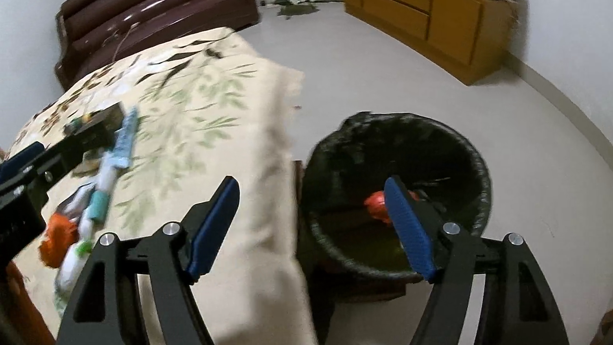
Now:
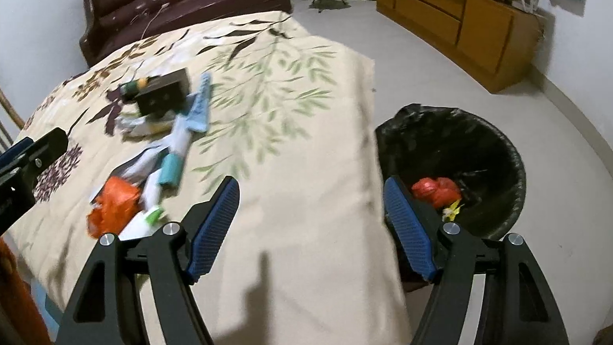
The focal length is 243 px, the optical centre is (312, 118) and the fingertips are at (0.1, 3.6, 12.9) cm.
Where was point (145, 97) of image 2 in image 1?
[78, 137]
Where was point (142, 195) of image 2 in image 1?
[78, 229]
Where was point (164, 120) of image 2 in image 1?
[96, 158]
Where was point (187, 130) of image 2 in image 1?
[113, 167]
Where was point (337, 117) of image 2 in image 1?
[238, 148]
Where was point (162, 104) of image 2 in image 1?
[94, 142]
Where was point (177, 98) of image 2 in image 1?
[104, 136]
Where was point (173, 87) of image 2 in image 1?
[98, 127]
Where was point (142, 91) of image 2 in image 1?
[78, 131]
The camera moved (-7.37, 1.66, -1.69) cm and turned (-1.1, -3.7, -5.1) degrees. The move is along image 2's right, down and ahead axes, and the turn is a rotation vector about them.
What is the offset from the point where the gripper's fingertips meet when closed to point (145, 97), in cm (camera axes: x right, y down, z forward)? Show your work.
In image 1: (78, 137)
Lens distortion: too large to triangulate
Estimated depth ≈ 20.0 cm
Right of the camera ≈ -16.7 cm
Down from the camera ≈ -2.1 cm
Offset = (right, down, depth) − fingertips = (-16.7, -2.1, 20.0) − (0.1, 3.6, 12.9) = (-16.8, -5.7, 7.1) cm
Would closing now pinch that exact spot? no
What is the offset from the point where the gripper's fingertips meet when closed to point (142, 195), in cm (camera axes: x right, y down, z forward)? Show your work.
In image 1: (78, 229)
Lens distortion: too large to triangulate
Estimated depth ≈ 15.6 cm
Right of the camera ≈ -14.0 cm
Down from the camera ≈ 6.3 cm
Offset = (right, down, depth) − fingertips = (-14.0, 6.3, 15.6) − (0.1, 3.6, 12.9) = (-14.1, 2.7, 2.7) cm
Would closing now pinch that exact spot? no
